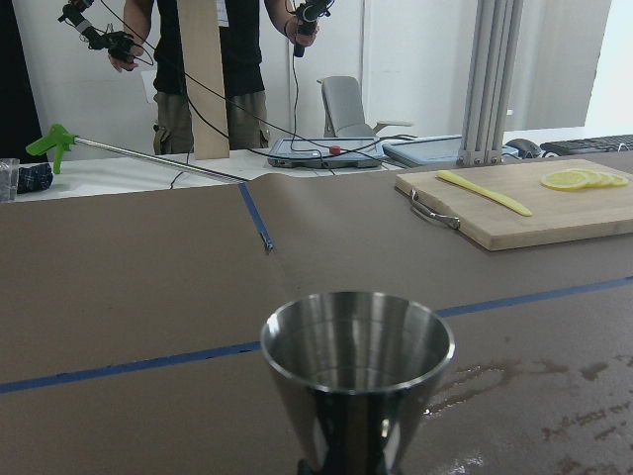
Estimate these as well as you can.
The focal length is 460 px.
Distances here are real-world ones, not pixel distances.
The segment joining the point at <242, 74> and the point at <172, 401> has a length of 148.7 cm.
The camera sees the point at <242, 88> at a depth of 161.1 cm.
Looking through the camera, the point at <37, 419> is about 26.8 cm away.
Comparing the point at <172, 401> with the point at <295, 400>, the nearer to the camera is the point at <295, 400>.
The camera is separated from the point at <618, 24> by 214.5 cm.
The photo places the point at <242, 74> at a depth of 159.6 cm.
